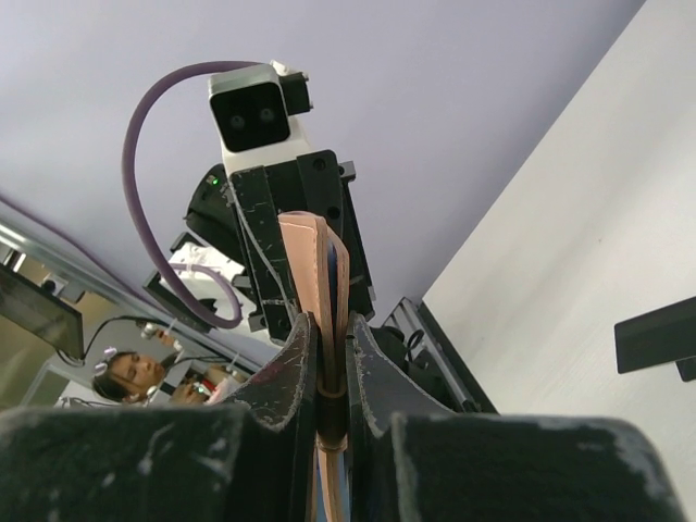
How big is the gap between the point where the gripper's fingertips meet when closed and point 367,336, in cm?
3.2

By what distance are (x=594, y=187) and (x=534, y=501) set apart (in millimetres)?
601

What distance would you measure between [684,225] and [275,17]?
66.4cm

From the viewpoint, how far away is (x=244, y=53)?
2.389 feet

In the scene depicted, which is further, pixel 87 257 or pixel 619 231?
pixel 87 257

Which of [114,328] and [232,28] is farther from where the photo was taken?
[114,328]

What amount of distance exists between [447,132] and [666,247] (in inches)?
18.58

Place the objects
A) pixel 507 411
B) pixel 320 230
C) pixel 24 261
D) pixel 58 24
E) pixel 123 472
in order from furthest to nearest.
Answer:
pixel 24 261 → pixel 58 24 → pixel 507 411 → pixel 320 230 → pixel 123 472

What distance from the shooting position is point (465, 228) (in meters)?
0.846

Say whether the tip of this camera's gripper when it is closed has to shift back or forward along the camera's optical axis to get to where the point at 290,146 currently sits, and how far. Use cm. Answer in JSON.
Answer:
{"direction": "forward", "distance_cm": 11.7}

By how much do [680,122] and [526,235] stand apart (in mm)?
216

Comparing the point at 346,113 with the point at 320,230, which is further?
the point at 346,113

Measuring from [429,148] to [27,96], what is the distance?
707mm

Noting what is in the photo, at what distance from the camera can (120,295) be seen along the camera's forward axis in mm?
800

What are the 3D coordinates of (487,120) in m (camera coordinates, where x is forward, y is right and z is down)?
(0.791, 0.261, -0.270)

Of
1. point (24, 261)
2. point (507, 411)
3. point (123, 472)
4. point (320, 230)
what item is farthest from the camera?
point (24, 261)

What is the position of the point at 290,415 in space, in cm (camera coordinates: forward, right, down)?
(6.6, -0.9, 2.4)

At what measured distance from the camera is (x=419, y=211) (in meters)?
0.829

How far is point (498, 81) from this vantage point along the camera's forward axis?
2.536 feet

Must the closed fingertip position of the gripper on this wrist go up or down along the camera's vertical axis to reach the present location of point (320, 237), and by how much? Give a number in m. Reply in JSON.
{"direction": "up", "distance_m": 0.028}

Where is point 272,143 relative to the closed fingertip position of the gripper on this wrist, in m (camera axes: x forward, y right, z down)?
(0.117, -0.043, -0.096)

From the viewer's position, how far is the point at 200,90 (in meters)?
0.735

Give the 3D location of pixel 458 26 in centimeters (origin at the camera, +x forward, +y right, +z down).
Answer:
(74.2, 19.4, -41.9)

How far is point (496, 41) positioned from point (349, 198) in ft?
2.179

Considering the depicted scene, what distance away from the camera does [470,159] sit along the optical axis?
0.808 meters

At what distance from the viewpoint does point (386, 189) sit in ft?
2.667

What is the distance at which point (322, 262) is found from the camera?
119 mm
